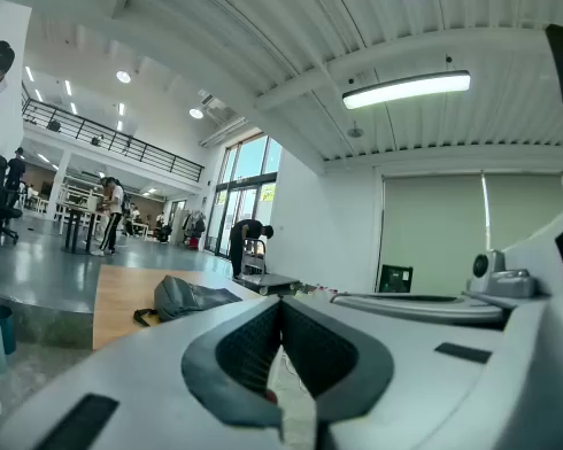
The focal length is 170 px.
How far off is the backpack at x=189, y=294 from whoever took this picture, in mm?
801
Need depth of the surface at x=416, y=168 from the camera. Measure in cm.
239.6
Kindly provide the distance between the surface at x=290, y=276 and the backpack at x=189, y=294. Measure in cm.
286.4
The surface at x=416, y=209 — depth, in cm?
248.2
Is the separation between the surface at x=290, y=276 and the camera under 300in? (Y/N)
Y
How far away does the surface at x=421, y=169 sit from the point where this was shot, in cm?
234.9
